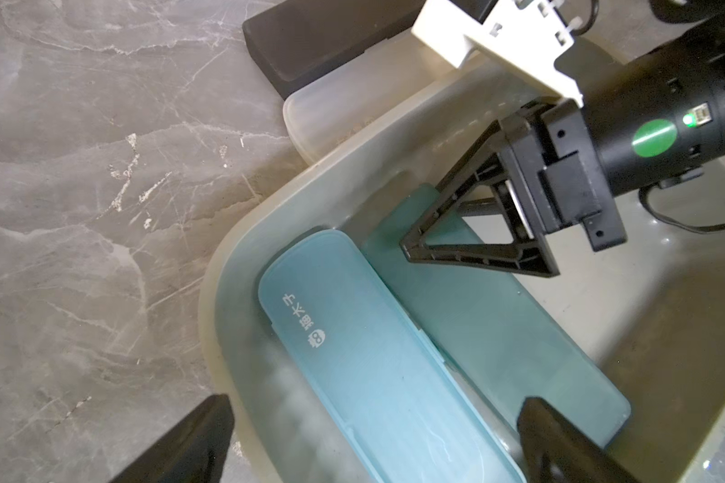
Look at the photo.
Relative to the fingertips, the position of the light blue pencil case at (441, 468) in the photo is lower.
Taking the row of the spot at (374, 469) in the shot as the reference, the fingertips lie above it.
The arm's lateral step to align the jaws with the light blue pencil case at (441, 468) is 4.4 centimetres right.
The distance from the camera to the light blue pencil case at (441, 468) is 18.5 centimetres.
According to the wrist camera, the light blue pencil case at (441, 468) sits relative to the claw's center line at 11.0 centimetres down.
